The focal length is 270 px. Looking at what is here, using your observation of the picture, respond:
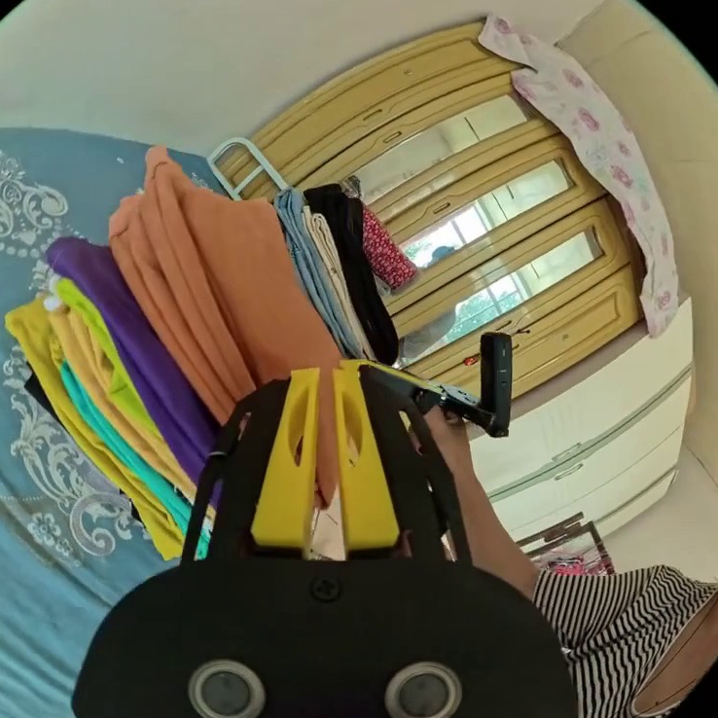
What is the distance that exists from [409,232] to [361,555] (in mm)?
1172

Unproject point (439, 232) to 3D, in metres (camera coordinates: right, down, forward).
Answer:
(0.356, -0.549, 1.103)

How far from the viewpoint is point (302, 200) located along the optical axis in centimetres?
41.5

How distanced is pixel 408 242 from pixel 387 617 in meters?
1.202

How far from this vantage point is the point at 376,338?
1.645ft

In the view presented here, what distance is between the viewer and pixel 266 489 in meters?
0.067

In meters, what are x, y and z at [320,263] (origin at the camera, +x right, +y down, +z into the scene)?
(-0.061, -0.159, 0.434)

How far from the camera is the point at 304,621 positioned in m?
0.036

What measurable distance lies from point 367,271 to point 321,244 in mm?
88

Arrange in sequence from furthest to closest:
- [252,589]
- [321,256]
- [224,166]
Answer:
[224,166], [321,256], [252,589]

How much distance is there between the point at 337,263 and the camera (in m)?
0.441

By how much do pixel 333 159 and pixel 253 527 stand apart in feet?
4.022

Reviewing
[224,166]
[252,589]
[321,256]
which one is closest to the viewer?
[252,589]

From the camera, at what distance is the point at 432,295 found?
1.151 meters

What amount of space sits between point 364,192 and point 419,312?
56.0 cm

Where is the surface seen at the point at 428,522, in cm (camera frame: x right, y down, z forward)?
(2.0, 4.3, 6.3)

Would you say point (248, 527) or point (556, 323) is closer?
point (248, 527)

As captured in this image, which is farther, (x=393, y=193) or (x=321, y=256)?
(x=393, y=193)

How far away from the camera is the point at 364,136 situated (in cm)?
89.9

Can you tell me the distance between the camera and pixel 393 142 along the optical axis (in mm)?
901

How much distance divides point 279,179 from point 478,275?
2.980 feet

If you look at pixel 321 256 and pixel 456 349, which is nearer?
pixel 321 256

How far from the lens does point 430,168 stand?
96.3cm
